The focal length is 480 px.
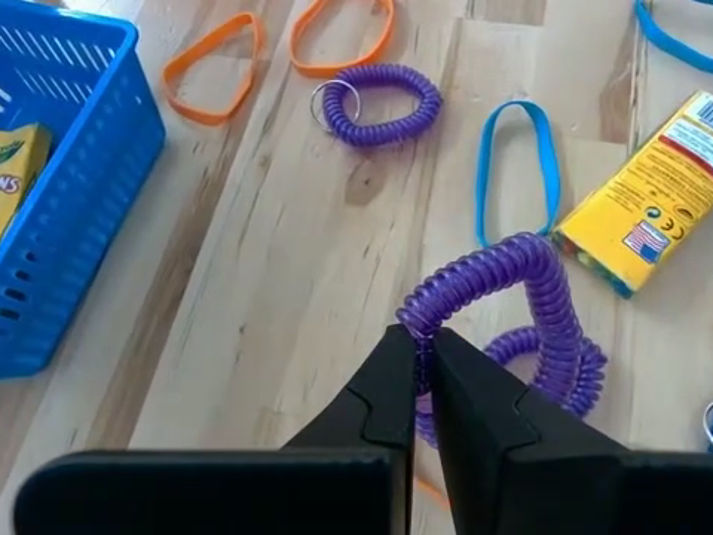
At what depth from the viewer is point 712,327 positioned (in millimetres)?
177

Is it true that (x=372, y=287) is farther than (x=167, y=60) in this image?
No

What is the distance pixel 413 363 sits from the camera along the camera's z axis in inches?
3.36

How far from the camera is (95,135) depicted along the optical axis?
186 millimetres

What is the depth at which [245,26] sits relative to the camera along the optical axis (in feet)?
0.857

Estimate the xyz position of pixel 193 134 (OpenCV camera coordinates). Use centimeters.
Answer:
(-8.0, -6.6, 24.0)

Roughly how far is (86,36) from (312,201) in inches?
4.50

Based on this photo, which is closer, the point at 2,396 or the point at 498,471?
the point at 498,471

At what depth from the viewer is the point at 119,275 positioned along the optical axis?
21.8 centimetres

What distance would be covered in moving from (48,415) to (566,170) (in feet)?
0.793

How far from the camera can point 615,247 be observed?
17.9 centimetres

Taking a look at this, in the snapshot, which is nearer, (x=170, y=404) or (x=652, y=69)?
(x=170, y=404)

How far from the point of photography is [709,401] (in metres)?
0.169

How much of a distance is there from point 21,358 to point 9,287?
3.6cm

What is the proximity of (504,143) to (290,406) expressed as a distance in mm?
147

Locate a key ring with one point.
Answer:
[378, 109]

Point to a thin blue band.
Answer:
[519,149]

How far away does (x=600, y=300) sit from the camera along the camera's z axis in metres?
0.186

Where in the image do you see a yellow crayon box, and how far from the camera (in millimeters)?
(664, 189), 185 millimeters

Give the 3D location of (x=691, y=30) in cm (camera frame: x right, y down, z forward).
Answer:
(16.2, -11.4, 22.5)
